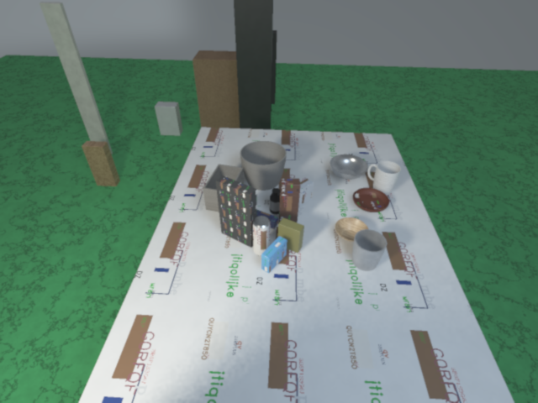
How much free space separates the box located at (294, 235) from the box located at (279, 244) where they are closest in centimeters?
2.0

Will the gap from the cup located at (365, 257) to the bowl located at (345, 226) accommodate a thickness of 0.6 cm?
yes

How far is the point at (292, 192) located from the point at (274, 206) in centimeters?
13.8

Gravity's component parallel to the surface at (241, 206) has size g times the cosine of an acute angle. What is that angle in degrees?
0

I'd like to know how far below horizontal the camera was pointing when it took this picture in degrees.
40

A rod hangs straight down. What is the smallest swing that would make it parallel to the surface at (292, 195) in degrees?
0

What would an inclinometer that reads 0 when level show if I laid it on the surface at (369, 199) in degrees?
0

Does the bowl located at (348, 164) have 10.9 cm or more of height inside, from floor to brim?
no

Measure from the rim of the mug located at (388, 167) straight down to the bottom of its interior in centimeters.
10.4

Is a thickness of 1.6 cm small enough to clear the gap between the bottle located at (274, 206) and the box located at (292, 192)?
yes

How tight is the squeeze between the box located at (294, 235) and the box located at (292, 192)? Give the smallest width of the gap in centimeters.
6.5

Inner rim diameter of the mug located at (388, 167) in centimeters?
8.7

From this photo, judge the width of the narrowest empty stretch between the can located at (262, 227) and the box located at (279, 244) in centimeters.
1.9

